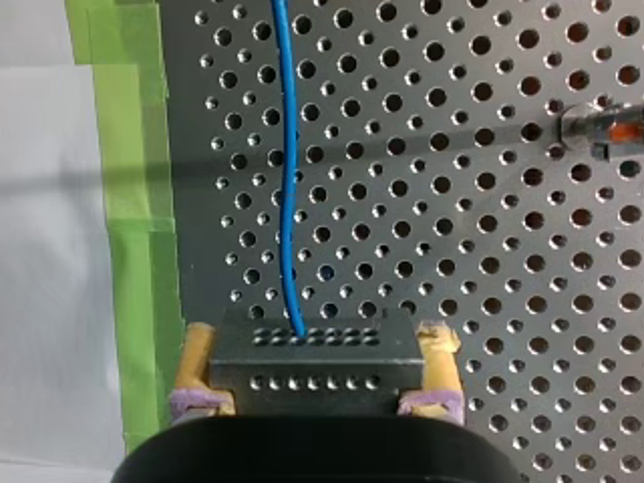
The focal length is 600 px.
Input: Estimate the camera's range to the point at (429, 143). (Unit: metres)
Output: 0.287 metres
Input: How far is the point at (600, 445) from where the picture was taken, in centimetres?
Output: 29.4 centimetres
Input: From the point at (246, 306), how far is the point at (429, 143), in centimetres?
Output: 12.6 centimetres
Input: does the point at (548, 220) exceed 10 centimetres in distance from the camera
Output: yep
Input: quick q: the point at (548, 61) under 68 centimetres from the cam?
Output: yep
